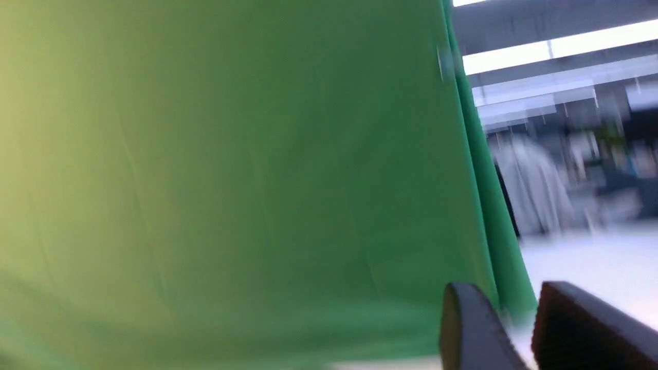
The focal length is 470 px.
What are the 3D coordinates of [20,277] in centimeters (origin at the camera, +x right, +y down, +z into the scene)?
(-49.8, 13.2, 73.1)

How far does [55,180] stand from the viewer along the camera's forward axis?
28.43 inches

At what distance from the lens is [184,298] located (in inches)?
29.42

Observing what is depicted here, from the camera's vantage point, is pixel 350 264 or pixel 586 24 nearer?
pixel 350 264

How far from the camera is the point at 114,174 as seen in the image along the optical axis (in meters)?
0.73

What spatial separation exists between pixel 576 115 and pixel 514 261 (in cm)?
473.0

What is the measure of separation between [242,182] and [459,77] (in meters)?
0.40

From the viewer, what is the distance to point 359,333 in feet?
2.48

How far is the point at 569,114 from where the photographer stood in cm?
491.9

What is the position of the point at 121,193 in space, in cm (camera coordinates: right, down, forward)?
(-33.9, 0.1, 73.0)

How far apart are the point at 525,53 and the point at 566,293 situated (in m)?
5.39

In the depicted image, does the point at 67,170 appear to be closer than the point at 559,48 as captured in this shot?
Yes

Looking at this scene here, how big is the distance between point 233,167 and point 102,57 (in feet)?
0.83

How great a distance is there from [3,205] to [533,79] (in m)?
5.07

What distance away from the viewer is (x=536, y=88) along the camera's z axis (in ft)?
16.17

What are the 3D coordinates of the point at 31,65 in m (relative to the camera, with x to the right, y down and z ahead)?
(-0.464, -0.194, 0.706)

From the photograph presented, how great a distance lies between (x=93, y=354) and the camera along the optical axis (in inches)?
29.48

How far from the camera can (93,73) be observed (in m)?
0.71

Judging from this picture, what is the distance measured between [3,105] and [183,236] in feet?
1.10

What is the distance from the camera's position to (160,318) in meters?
0.74
